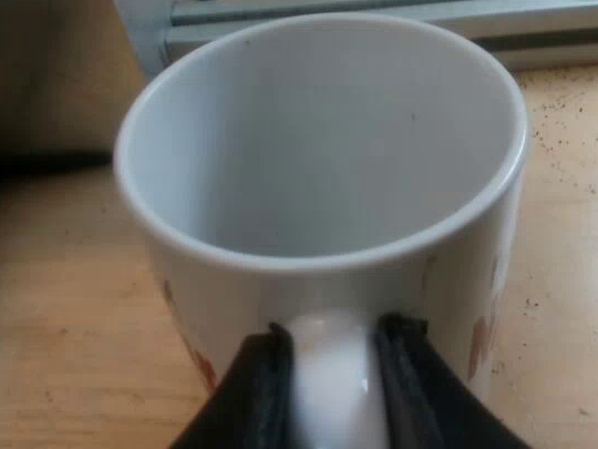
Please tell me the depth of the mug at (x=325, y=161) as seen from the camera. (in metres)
roughly 0.180 metres

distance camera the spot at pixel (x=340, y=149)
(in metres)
roughly 0.177 metres

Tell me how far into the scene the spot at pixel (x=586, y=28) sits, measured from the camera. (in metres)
roughly 0.281 metres

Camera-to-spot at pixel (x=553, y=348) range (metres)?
roughly 0.212 metres

